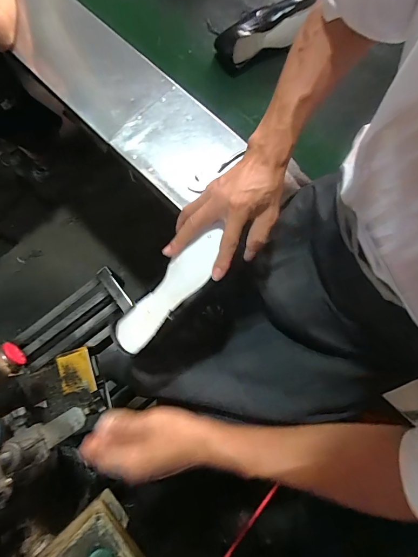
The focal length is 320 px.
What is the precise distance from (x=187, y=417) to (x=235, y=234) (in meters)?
0.224

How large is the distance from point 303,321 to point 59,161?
131.8cm

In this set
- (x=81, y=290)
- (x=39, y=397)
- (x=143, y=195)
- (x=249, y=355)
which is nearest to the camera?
(x=249, y=355)

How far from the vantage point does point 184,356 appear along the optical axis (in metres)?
0.552

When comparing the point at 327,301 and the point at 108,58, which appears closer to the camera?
the point at 327,301

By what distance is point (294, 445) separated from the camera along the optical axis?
36.9 cm

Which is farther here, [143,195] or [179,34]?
[143,195]

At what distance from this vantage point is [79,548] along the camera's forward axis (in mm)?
505

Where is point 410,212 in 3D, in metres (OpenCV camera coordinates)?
(0.193, -0.064, 0.327)

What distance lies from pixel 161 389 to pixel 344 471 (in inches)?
11.44

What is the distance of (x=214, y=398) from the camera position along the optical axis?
0.522 m

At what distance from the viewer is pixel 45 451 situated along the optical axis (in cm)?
54.9

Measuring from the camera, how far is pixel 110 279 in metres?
1.103

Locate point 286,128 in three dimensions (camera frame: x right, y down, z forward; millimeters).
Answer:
(93, -183, 398)

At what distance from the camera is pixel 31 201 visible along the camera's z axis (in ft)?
4.352

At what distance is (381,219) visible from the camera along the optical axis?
351mm

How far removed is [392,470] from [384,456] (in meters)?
0.013

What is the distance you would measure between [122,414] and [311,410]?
283 mm

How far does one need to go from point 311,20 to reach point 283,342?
17.12 inches

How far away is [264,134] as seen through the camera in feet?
1.355

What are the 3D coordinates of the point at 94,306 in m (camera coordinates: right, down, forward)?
(-0.399, 0.097, 1.095)

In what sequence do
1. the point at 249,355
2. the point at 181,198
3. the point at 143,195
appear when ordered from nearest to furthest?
the point at 249,355 → the point at 181,198 → the point at 143,195
